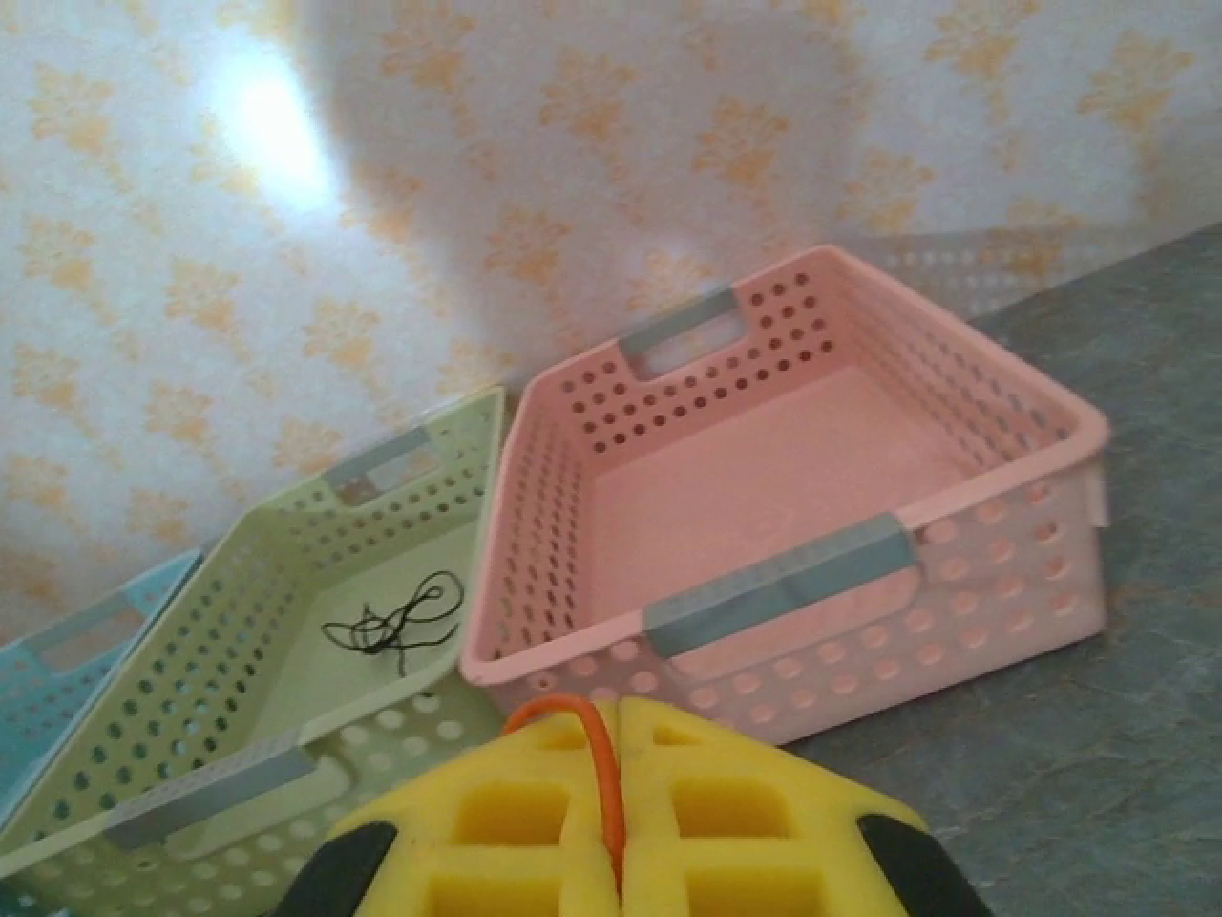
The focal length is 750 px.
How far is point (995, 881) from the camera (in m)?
0.20
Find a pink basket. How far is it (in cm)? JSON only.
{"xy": [783, 583], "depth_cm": 21.2}
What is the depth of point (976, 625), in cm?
23.8
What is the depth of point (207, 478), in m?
0.56
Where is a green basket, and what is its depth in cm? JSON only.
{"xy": [231, 650], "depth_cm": 44.5}
